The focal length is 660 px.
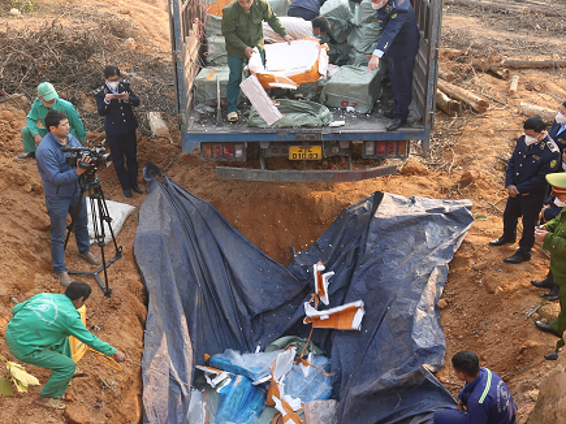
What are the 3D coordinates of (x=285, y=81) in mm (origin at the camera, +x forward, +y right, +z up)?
(6063, 14, 1187)

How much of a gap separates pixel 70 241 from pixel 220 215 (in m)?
1.50

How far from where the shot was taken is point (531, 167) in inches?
208

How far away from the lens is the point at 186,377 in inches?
222

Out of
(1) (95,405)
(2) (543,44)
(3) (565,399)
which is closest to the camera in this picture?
(3) (565,399)

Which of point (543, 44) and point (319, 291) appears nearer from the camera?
point (319, 291)

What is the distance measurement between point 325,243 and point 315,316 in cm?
84

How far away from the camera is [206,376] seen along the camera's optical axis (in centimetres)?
590

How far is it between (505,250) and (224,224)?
2570 millimetres

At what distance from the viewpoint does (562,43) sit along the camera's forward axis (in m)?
11.2

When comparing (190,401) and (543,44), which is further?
(543,44)

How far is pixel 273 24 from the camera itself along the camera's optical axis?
20.9 ft

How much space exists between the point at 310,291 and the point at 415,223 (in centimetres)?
121

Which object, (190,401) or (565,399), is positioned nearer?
(565,399)

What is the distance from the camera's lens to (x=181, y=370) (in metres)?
5.61

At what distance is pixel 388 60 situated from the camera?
6562 millimetres

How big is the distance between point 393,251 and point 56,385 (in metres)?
3.10

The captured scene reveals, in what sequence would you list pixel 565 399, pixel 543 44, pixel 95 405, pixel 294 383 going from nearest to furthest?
pixel 565 399 < pixel 95 405 < pixel 294 383 < pixel 543 44

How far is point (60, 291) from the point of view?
18.3 feet

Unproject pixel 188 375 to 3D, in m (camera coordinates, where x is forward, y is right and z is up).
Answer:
(5.65, -0.83, -1.42)

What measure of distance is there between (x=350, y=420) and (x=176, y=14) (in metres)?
3.60

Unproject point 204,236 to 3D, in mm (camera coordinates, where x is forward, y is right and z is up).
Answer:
(6396, -766, -236)

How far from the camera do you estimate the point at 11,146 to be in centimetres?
678
